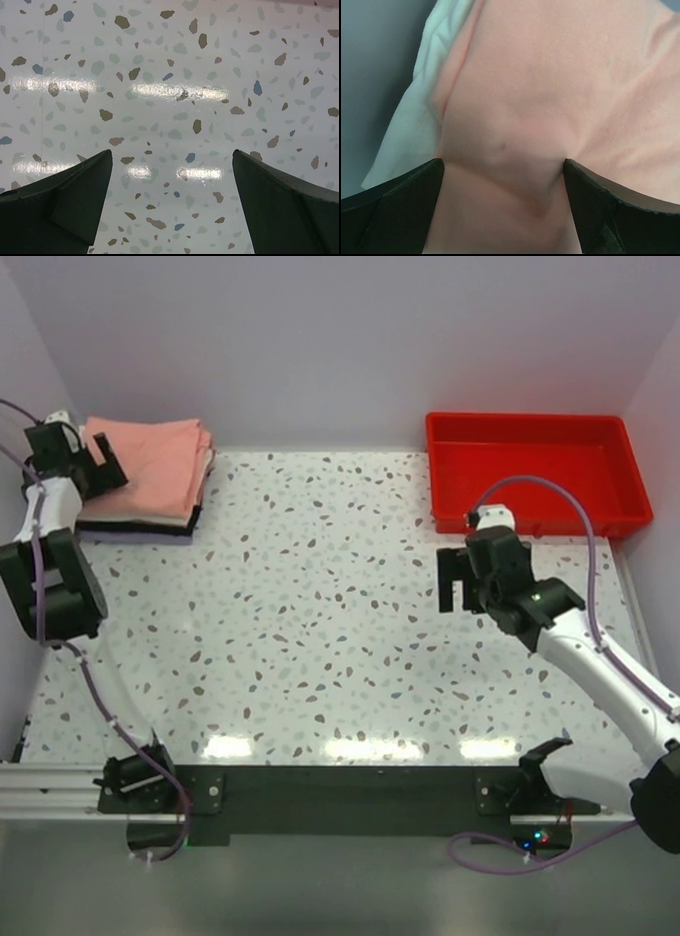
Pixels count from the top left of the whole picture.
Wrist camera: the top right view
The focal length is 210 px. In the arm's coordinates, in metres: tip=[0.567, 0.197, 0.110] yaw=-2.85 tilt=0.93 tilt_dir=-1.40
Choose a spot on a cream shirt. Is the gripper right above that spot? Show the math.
Cream shirt: at (410, 127)
Going straight down, the gripper lands at: (502, 162)
Error right in the picture ≈ -0.060 m
Error up in the picture ≈ 0.023 m
Picture right, in the arm's axes = (cos(yaw), sin(yaw)) = (cos(-2.85), sin(-2.85)) = (-0.958, -0.287)
Picture up, in the arm's axes = (-sin(yaw), cos(yaw)) = (0.287, -0.958)
Move = error right × picture right + error up × picture up = -0.060 × (-0.958, -0.287) + 0.023 × (0.287, -0.958) = (0.064, -0.005) m
Target = tip + move = (0.567, 0.197) + (0.064, -0.005) = (0.631, 0.192) m
Length of the move = √(0.064² + (-0.005)²) = 0.064 m
Lined up (within 0.02 m)? 0.064 ≥ 0.02, so no
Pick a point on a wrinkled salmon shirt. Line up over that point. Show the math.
Wrinkled salmon shirt: at (553, 79)
Going straight down, the gripper lands at: (502, 162)
Error right in the picture ≈ 0.030 m
Error up in the picture ≈ 0.056 m
Picture right, in the arm's axes = (cos(yaw), sin(yaw)) = (cos(-2.85), sin(-2.85)) = (-0.958, -0.287)
Picture up, in the arm's axes = (-sin(yaw), cos(yaw)) = (0.287, -0.958)
Move = error right × picture right + error up × picture up = 0.030 × (-0.958, -0.287) + 0.056 × (0.287, -0.958) = (-0.013, -0.062) m
Target = tip + move = (0.567, 0.197) + (-0.013, -0.062) = (0.554, 0.135) m
Length of the move = √((-0.013)² + (-0.062)²) = 0.063 m
Already lined up (within 0.02 m)? 0.063 ≥ 0.02, so no
